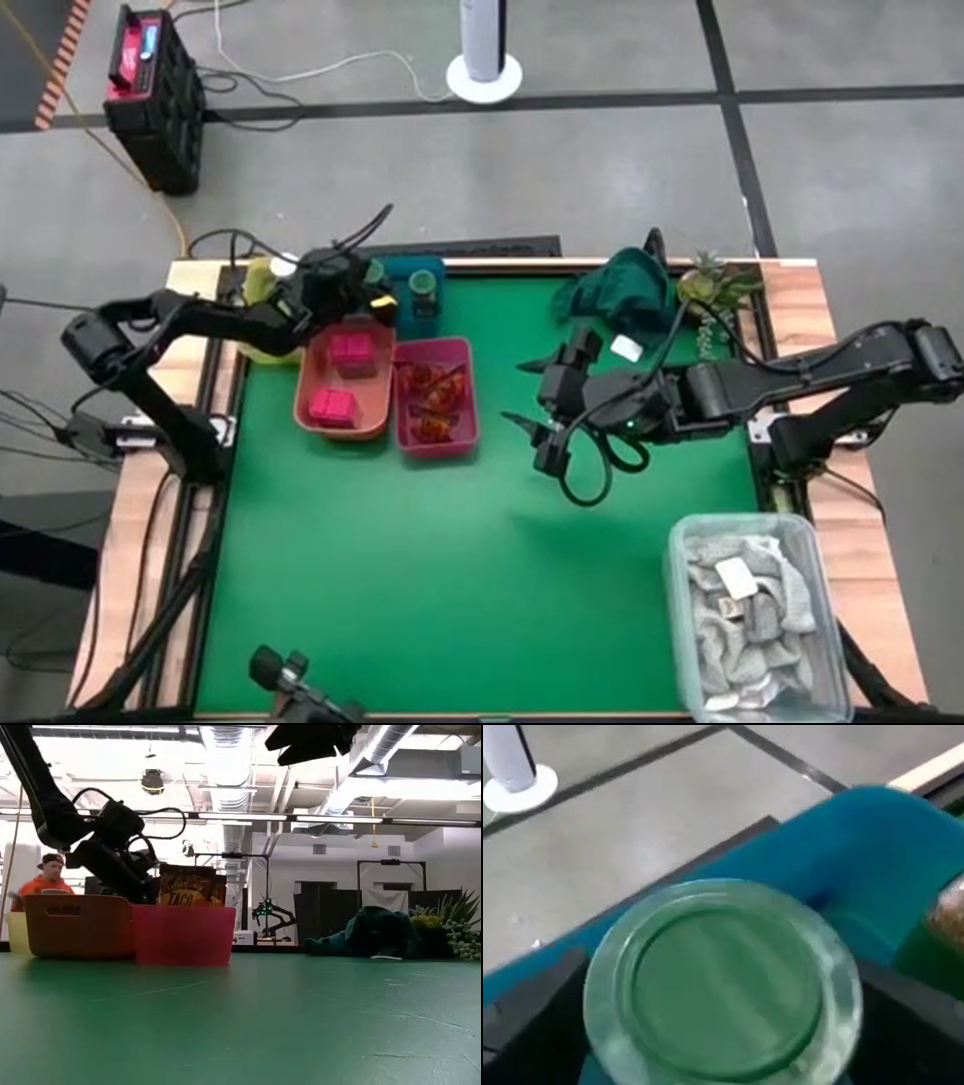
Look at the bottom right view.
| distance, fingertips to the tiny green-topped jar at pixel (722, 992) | 3.4 centimeters |
